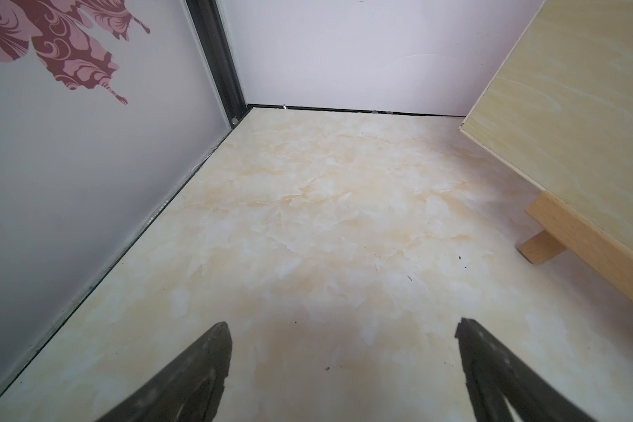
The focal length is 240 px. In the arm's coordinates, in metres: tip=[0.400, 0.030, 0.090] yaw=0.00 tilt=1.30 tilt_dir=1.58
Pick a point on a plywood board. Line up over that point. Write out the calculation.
Plywood board: at (574, 112)
Spot straight below the gripper: (342, 387)
Offset right in the picture ~ 0.175 m
Offset up in the picture ~ 0.137 m
Picture right, in the arm's axes = (cos(yaw), sin(yaw)) = (cos(0.00), sin(0.00)) = (1.000, 0.000)
Picture up, in the arm's axes = (-sin(yaw), cos(yaw)) = (0.000, 1.000)
Move = offset right * picture right + offset up * picture up = 0.175 * (1.000, 0.000) + 0.137 * (0.000, 1.000) = (0.175, 0.137) m
Goal = tip + move = (0.400, 0.030) + (0.175, 0.137) = (0.575, 0.167) m
Distance to move = sqrt(0.175**2 + 0.137**2) = 0.222 m
Lined up before moving (within 0.02 m)? 0.222 >= 0.02, so no
